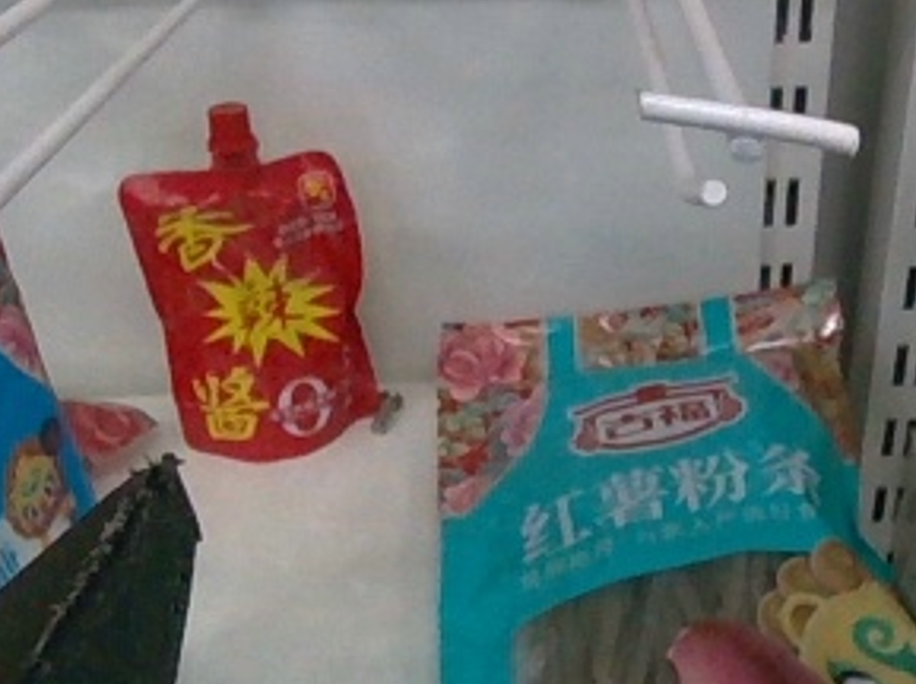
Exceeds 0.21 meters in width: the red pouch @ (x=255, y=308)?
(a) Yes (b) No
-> (b)
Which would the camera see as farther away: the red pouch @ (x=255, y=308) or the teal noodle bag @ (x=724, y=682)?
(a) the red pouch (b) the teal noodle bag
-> (a)
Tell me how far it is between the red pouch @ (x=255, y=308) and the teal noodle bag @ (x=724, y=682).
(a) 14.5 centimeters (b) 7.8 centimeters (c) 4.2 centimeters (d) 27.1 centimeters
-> (d)
